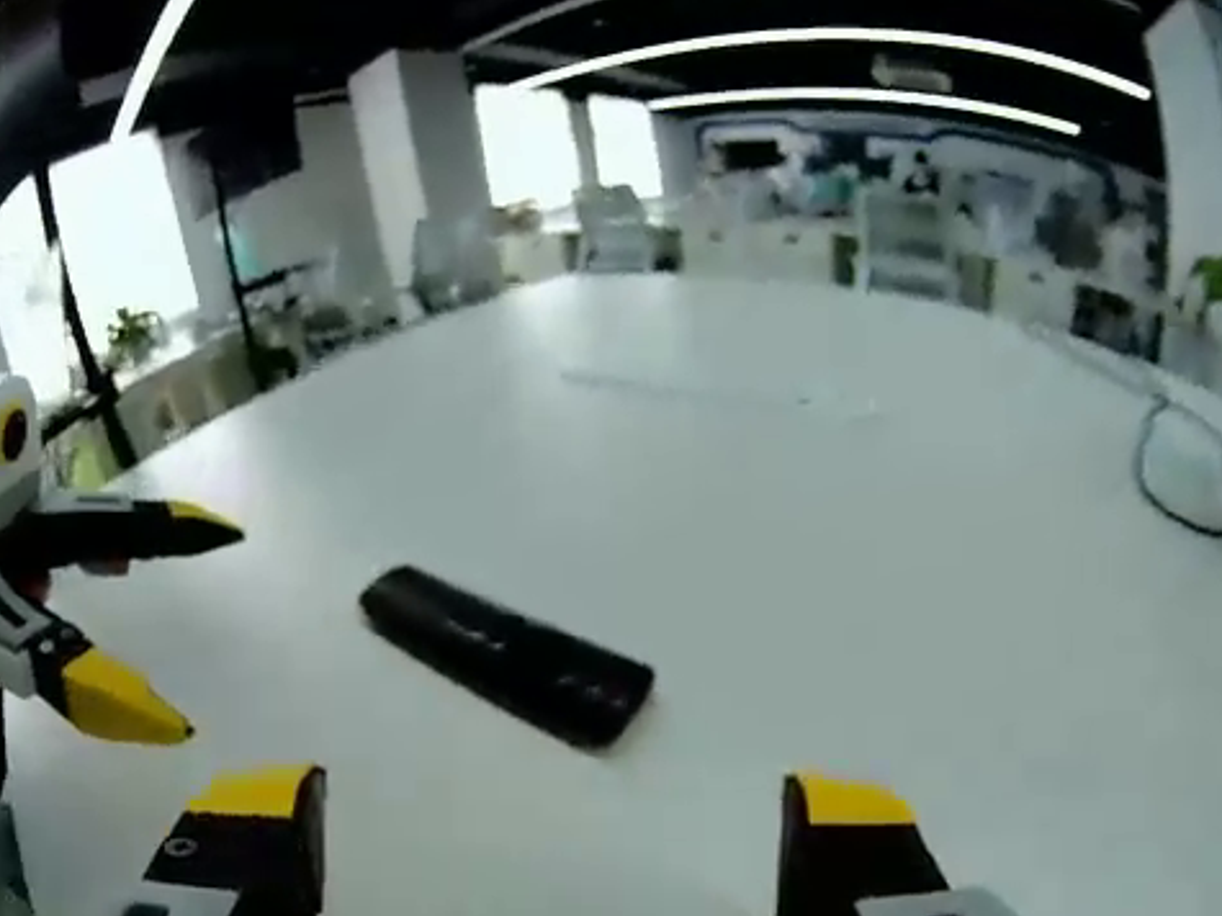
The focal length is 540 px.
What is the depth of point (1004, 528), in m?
0.249
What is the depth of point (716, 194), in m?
2.116
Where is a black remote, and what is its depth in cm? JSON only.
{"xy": [559, 683], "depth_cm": 20.1}
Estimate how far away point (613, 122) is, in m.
4.128
